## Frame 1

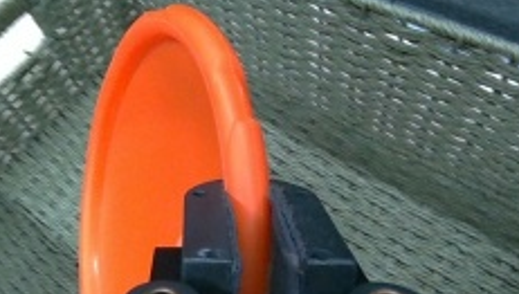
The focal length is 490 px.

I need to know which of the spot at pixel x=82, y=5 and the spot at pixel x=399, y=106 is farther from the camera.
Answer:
The spot at pixel x=82, y=5
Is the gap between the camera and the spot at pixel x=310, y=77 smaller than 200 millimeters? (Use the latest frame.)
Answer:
No
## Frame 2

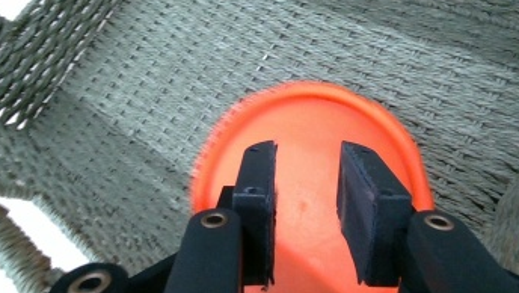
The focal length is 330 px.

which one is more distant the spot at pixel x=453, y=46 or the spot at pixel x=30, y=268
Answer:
The spot at pixel x=453, y=46
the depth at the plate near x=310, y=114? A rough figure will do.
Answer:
Approximately 209 millimeters
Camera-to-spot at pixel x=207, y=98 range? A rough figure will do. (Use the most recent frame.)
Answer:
Approximately 272 millimeters
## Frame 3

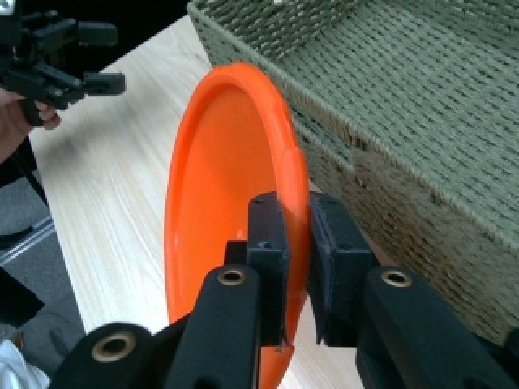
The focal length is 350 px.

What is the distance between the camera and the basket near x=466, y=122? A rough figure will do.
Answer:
Approximately 315 millimeters
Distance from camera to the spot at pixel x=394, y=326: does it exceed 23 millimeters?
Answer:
Yes
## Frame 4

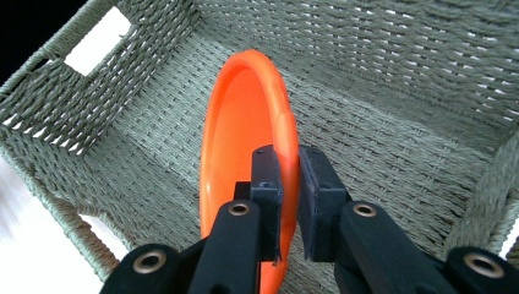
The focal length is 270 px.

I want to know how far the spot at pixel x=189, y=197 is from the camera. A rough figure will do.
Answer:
Approximately 280 millimeters
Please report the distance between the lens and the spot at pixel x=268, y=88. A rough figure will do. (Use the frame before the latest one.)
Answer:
Approximately 126 millimeters
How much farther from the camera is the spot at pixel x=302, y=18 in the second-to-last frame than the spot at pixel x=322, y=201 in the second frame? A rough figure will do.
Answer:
213 millimeters
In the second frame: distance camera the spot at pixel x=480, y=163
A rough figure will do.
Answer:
Approximately 188 millimeters
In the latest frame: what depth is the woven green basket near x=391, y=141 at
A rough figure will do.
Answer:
Approximately 245 millimeters
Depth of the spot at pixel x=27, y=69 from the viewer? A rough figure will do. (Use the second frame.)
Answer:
Approximately 304 millimeters
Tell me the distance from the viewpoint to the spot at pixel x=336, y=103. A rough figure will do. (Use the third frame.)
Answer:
Approximately 371 millimeters
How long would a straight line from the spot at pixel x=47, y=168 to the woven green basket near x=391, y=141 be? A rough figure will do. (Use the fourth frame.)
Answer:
Approximately 308 millimeters
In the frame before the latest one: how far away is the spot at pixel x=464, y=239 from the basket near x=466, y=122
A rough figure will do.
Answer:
Approximately 189 millimeters
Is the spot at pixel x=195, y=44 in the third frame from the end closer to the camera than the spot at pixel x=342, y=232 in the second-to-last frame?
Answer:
No
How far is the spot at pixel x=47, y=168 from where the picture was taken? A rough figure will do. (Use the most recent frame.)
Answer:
Approximately 230 millimeters
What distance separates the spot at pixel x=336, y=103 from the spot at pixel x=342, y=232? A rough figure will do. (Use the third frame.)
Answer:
Approximately 314 millimeters
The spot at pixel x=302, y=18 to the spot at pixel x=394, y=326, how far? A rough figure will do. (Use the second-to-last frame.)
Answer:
Approximately 414 millimeters
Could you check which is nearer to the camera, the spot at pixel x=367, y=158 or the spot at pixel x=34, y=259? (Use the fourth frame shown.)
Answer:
The spot at pixel x=367, y=158
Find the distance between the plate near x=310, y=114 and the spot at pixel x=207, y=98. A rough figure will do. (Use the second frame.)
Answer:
Approximately 99 millimeters
